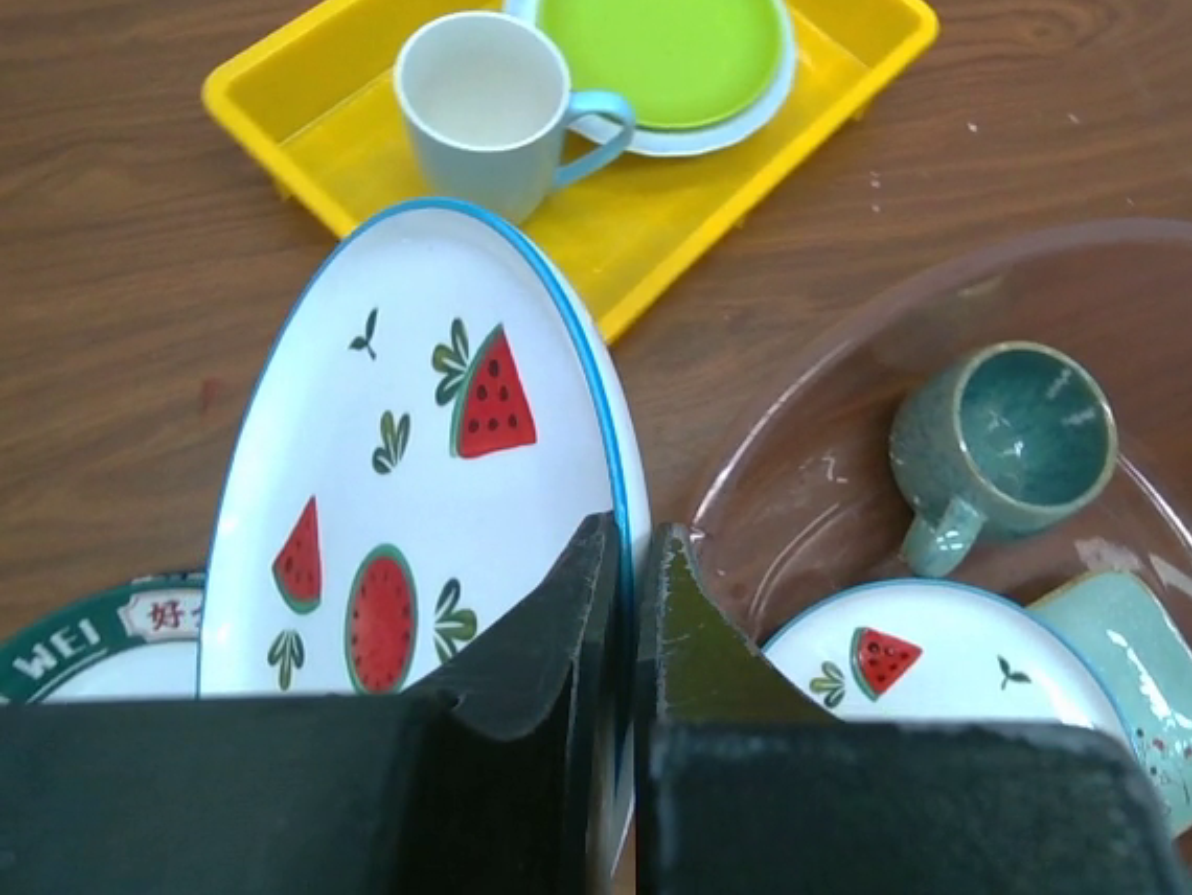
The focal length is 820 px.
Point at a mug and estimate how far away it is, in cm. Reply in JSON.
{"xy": [490, 105], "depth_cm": 42.7}
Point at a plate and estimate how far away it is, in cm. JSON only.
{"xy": [661, 17], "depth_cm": 50.8}
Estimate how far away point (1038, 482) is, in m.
0.468
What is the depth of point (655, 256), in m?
0.498
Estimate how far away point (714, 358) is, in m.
0.488
